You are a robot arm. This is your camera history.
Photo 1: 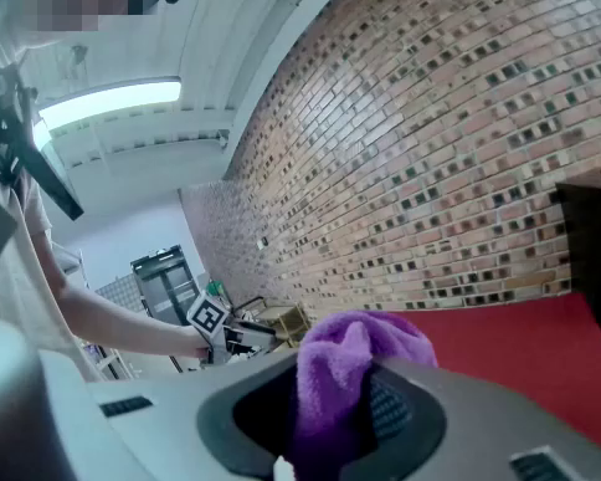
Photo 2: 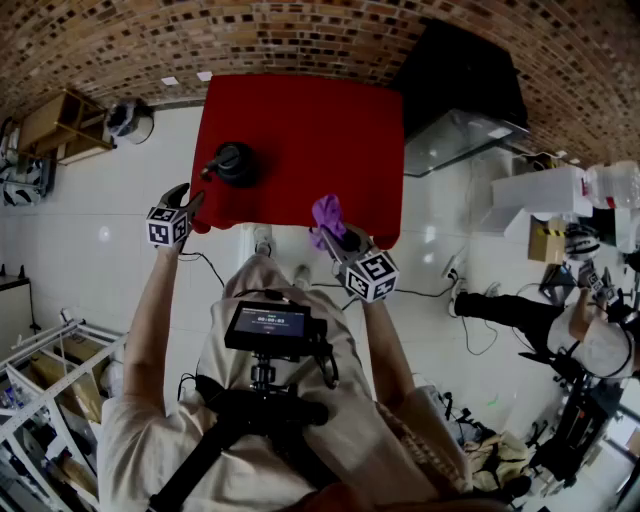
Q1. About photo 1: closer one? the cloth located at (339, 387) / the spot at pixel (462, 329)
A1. The cloth located at (339, 387)

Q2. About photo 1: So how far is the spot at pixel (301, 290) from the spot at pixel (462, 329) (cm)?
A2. 147.6 centimetres

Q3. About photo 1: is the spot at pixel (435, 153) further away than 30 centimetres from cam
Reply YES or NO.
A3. YES

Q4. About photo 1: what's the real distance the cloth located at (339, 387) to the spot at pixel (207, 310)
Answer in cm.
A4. 36.6 centimetres

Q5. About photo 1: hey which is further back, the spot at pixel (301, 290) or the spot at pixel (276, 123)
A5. The spot at pixel (301, 290)

